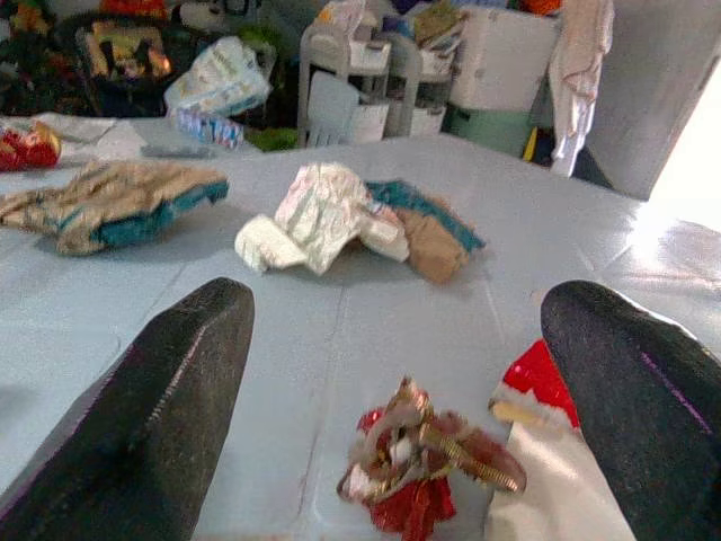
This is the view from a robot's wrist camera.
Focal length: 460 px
The surface at 188,382 is how far from the surface at 610,237? Report lengths in centimeters. Answer in a sentence.
As the crow flies, the surface at 610,237 to the surface at 188,382 is 53.4 centimeters.
The crumpled red wrapper at 423,475 is how far from the surface at 179,194? Report lengths in centimeters. Answer in a sentence.
As the crow flies, the surface at 179,194 to the crumpled red wrapper at 423,475 is 24.9 centimeters.
The surface at 486,524 is how far from the surface at 199,117? Report lengths in centimeters. Answer in a sentence.
As the crow flies, the surface at 199,117 to the surface at 486,524 is 137.5 centimeters.
The surface at 69,354 is how far from the surface at 489,358? Report lengths in centimeters. Answer in a sentence.
As the crow flies, the surface at 489,358 to the surface at 69,354 is 22.9 centimeters.
